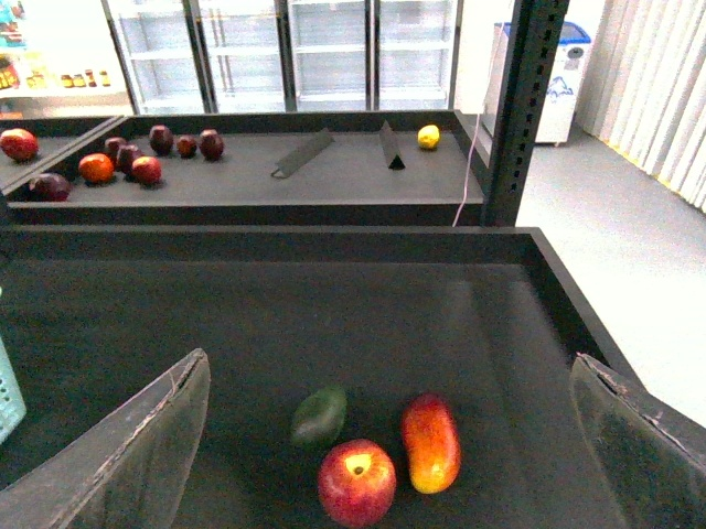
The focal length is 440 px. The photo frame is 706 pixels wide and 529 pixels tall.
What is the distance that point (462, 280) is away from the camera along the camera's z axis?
81.6 centimetres

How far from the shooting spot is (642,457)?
77 mm

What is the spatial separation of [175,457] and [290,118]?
5.126 feet

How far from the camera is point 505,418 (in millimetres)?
559

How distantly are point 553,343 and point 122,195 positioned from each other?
106.7 centimetres

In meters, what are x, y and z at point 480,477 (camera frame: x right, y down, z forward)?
(0.143, 0.234, 0.491)

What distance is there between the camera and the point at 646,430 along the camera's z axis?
0.076 meters

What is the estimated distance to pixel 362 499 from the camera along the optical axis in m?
0.427

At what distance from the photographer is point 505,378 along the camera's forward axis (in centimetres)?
62.1

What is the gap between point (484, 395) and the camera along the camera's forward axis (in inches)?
23.33

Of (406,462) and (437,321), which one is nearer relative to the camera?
(406,462)

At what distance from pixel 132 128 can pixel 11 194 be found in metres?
0.591

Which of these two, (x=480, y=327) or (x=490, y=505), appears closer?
(x=490, y=505)

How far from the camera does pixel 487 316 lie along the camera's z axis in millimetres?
732

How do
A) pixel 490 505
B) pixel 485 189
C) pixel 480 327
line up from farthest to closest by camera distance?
pixel 485 189 > pixel 480 327 > pixel 490 505

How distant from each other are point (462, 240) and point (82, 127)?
146.9cm

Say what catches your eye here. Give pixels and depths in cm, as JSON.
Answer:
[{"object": "red-orange-yellow mango", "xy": [430, 441], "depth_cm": 48.5}, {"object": "dark green fruit", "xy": [321, 416], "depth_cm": 51.5}, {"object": "red apple", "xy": [356, 482], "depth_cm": 43.7}]

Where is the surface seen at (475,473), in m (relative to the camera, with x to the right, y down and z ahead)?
(0.139, 0.231, 0.495)
